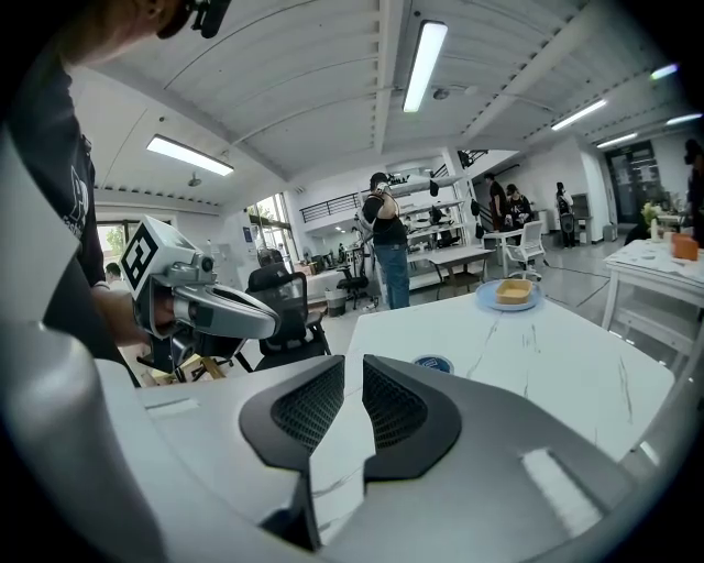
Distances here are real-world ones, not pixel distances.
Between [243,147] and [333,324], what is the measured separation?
2.858m

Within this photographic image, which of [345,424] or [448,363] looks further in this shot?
[448,363]

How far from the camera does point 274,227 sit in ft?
16.143

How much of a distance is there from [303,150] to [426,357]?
127.89 inches

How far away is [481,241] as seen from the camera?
8.026 feet

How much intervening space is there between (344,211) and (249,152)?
307.0cm

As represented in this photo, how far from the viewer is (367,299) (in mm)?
3174

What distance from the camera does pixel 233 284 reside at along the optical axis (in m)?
3.096

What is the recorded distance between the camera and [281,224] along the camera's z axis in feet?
16.164

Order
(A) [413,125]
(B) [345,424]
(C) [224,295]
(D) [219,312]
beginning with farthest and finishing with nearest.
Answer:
(A) [413,125], (B) [345,424], (C) [224,295], (D) [219,312]

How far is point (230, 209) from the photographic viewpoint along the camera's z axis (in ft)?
10.788

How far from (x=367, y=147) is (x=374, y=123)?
70.2 cm

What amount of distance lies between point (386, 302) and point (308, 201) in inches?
149.02

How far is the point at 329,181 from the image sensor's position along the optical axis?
4421mm

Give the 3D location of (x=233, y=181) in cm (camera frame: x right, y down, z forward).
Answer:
(-228.5, -178.8, 254.6)

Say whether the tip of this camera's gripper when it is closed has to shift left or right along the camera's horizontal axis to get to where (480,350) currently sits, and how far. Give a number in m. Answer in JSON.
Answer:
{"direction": "right", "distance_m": 0.317}

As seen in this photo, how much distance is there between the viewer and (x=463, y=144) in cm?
248.6

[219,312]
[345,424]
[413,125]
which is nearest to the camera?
[219,312]

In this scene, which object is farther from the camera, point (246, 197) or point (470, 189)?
point (246, 197)

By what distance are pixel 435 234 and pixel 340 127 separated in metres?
2.756

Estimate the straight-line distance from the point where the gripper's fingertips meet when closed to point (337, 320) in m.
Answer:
2.598

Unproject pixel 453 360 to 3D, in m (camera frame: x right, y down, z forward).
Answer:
(0.239, 0.202, 0.332)

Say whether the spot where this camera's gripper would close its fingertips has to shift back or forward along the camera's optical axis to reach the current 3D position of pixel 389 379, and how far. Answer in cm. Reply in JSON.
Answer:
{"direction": "back", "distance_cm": 2.9}

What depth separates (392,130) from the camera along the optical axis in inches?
89.60

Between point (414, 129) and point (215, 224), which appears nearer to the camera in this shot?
point (414, 129)

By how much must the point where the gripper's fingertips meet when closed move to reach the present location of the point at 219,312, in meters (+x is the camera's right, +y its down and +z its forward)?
(-0.114, -0.019, 0.018)

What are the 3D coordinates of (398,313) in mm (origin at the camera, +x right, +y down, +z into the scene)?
(186, 158, 650)
